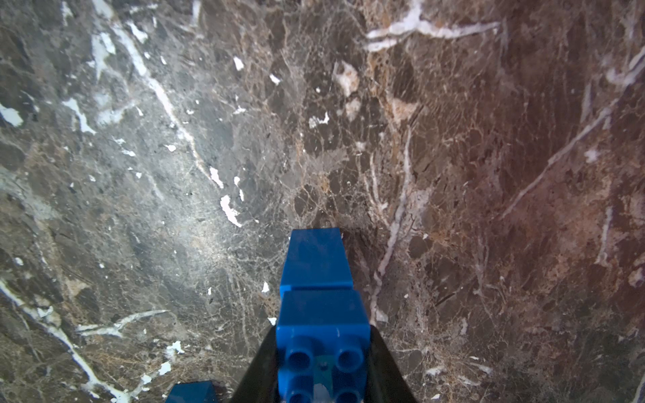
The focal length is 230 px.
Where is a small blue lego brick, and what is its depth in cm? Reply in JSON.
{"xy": [316, 266], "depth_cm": 10.7}
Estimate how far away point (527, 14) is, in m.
0.119
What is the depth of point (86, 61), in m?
0.119
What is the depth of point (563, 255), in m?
0.163
